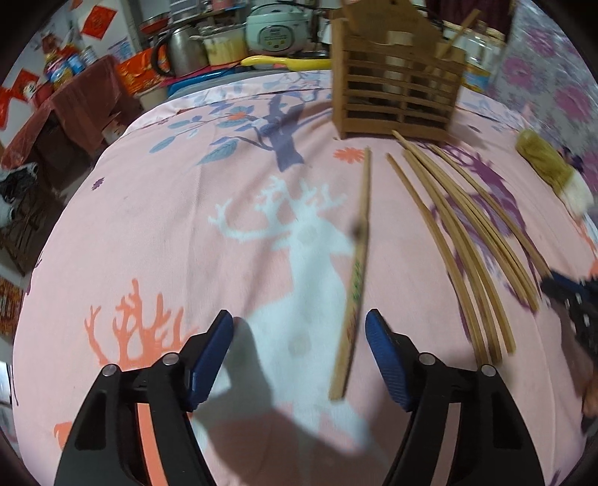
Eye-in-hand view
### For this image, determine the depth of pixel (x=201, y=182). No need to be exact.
0.19 m

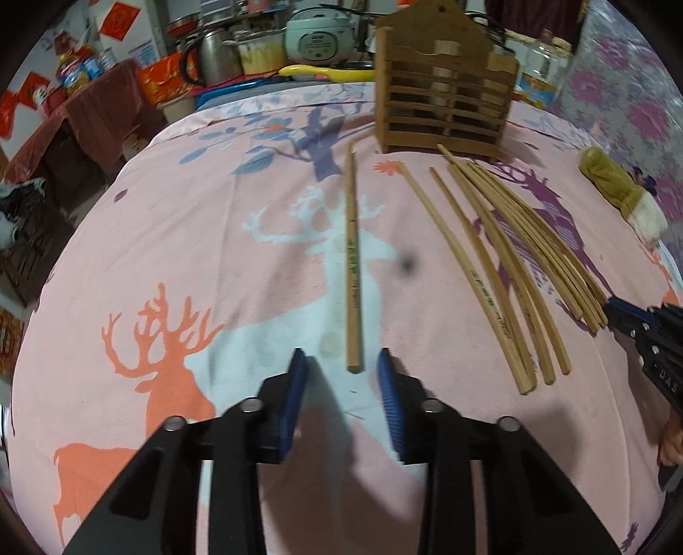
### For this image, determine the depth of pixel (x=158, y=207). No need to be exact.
0.20 m

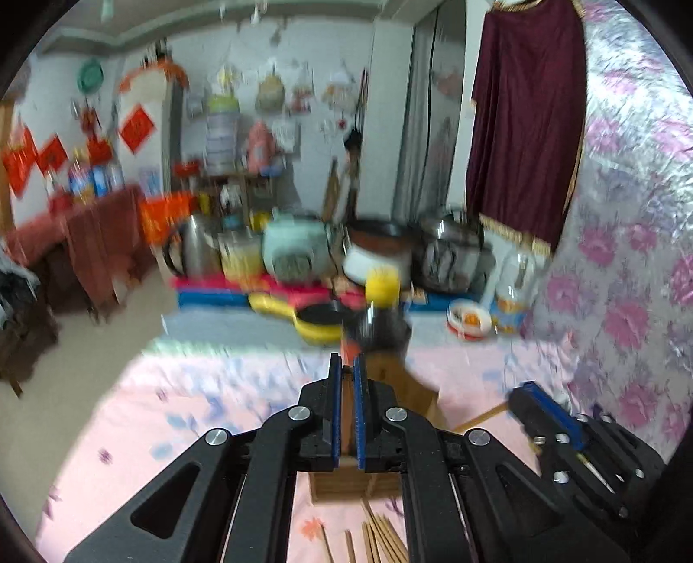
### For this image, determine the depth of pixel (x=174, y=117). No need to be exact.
1.49 m

